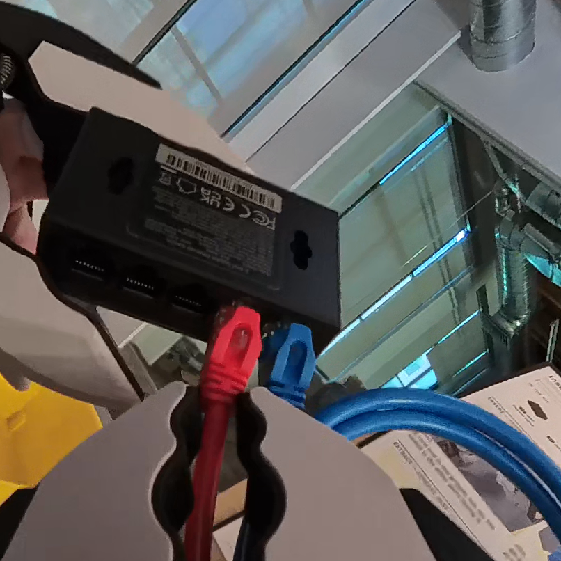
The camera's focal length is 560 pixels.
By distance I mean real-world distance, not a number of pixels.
- spatial distance pixel (225, 65) to pixel (416, 7): 120.2 cm
- pixel (225, 65) rearward offset from pixel (152, 166): 332.9 cm
- camera range to pixel (216, 278): 15.1 cm
